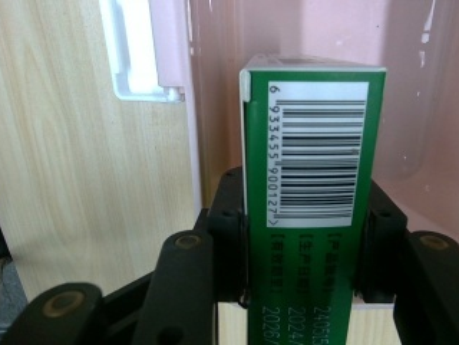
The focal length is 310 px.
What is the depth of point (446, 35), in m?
0.208
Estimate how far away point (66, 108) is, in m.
0.229
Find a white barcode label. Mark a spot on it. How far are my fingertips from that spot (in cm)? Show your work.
Where the fingertips would meet: at (289, 190), depth ≈ 11.2 cm
White barcode label: at (317, 111), depth ≈ 6.8 cm
Ahead = object depth - fingertip depth = 6.8 - 11.2 = -4.4 cm
Right of the fingertips ≈ 0.3 cm
Down from the fingertips ≈ -2.0 cm
Distance = √(ahead² + right² + down²) = √((-4.4)² + 0.3² + (-2.0)²) = 4.8 cm
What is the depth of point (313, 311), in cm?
8.6
